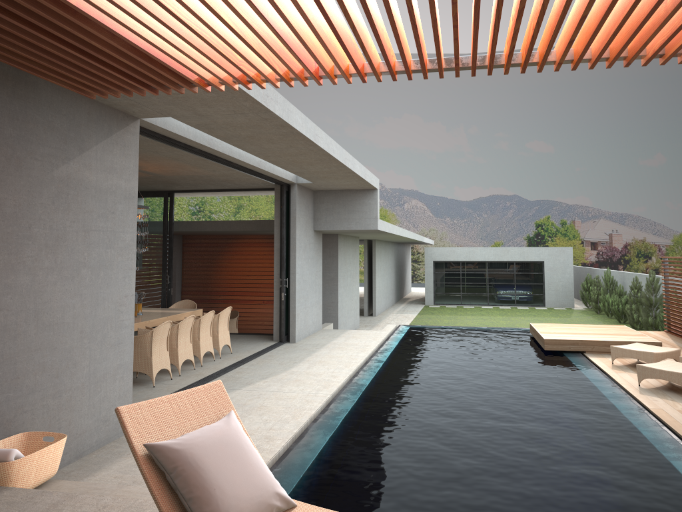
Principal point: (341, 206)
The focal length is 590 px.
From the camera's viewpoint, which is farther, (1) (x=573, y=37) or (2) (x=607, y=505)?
(2) (x=607, y=505)

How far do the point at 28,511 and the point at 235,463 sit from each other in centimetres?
166

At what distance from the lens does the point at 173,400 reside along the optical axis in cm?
297

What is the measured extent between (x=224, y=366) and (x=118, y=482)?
4.69 meters

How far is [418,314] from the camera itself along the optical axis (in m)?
24.0

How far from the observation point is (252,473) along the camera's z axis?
2.79 m

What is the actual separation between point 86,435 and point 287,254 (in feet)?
23.4

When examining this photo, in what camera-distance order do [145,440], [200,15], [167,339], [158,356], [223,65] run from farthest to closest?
[167,339] → [158,356] → [223,65] → [200,15] → [145,440]

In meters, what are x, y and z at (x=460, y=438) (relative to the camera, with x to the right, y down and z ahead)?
(1.19, 2.30, 5.85)

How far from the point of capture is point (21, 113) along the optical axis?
463 cm

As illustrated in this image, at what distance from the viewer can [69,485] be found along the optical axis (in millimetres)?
4285

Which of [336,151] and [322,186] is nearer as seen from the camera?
[336,151]

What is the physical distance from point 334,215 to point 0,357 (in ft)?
31.0

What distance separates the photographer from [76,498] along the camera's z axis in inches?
145

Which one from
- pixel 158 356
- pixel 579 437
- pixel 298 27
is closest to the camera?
pixel 298 27

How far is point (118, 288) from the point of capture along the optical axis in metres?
5.88

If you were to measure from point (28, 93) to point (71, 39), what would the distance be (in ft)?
5.07

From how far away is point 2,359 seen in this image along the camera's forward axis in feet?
14.4

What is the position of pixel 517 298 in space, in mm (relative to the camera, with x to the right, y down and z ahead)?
(8286, 4313, 27685)

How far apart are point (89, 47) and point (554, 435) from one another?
5488 millimetres

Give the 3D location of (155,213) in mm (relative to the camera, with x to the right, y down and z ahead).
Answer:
(-4318, 165, 13702)

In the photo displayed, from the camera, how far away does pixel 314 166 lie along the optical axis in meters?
9.83

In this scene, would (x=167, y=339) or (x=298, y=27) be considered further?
(x=167, y=339)
